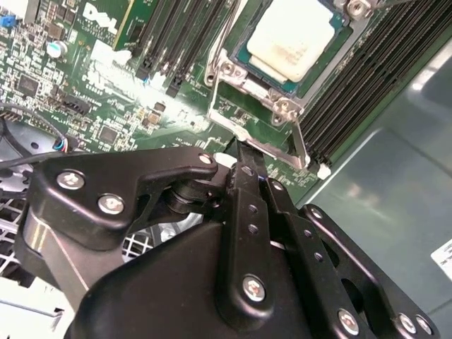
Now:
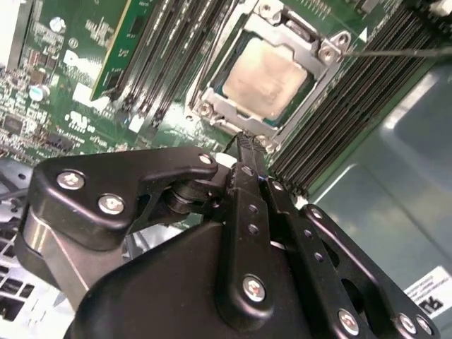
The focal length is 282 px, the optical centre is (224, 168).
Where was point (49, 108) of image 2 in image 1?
[66, 67]
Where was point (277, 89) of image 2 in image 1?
[303, 47]
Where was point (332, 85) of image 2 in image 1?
[358, 44]
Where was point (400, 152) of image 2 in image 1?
[431, 111]
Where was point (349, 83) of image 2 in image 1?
[377, 42]
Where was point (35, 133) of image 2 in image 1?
[51, 95]
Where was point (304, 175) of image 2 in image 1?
[327, 141]
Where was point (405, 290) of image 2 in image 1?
[446, 244]
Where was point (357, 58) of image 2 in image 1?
[386, 14]
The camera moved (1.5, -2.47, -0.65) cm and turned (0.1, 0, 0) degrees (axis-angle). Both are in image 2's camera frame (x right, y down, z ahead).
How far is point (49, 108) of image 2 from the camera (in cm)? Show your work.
Match in image 1: (66, 67)
Lens distortion: small
With the camera's turn undone = (66, 67) rotated by (-0.1, 0, 0) degrees = (66, 68)
Shift in y = 68 - 108 = -40 px
Pixels from centre = 68 - 168 = -100 px
Depth = (focal length × move down - pixels from centre × move ahead) / shift = (282 × (-2.47) - (-100) × (-0.65)) / (-40) = (-696.54 - 65) / (-40) = -761.54 / (-40) = 19.0 cm
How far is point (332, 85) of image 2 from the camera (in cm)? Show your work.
Match in image 1: (358, 44)
Lens distortion: small
With the camera's turn undone = (358, 44) rotated by (-0.1, 0, 0) degrees = (358, 45)
Shift in y = 45 - 85 = -40 px
Pixels from centre = 45 - 168 = -123 px
Depth = (focal length × move down - pixels from centre × move ahead) / shift = (282 × (-2.47) - (-123) × (-0.65)) / (-40) = (-696.54 - 79.95) / (-40) = -776.49 / (-40) = 19.4 cm
